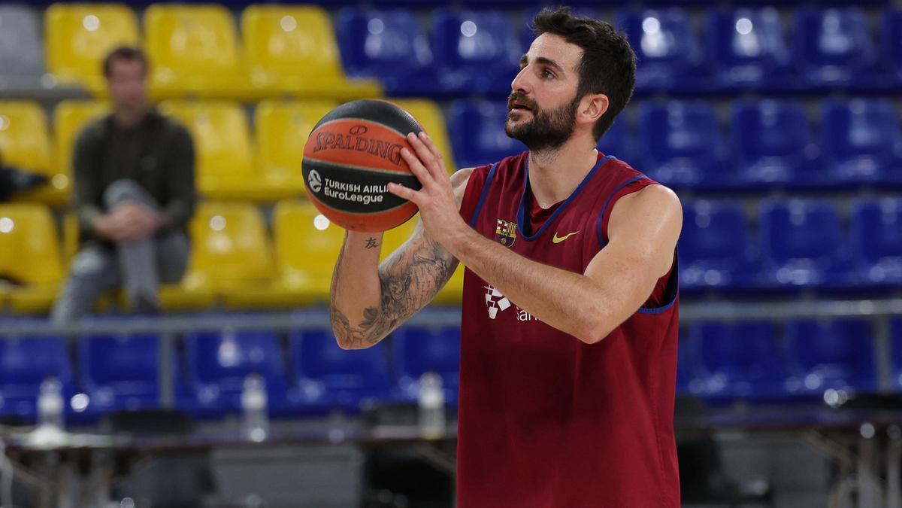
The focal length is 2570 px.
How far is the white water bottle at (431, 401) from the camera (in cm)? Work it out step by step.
Edge pixels: (429, 372), (433, 438)
True size ≈ 32.5 cm
Size in pixels = sqrt((433 - 429)^2 + (438 - 372)^2) = 66 px
Distance from the camera = focal length * true size / size in pixels = 2570 * 32.5 / 66 = 1265.5 cm
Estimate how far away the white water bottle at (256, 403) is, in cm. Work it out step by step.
Edge pixels: (253, 374), (255, 442)
True size ≈ 35.2 cm
Size in pixels = sqrt((255 - 253)^2 + (442 - 374)^2) = 68 px
Distance from the camera = focal length * true size / size in pixels = 2570 * 35.2 / 68 = 1330.4 cm
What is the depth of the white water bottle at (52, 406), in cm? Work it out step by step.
Edge pixels: (50, 377), (50, 430)
True size ≈ 26.6 cm
Size in pixels = 430 - 377 = 53 px
Distance from the camera = focal length * true size / size in pixels = 2570 * 26.6 / 53 = 1289.8 cm
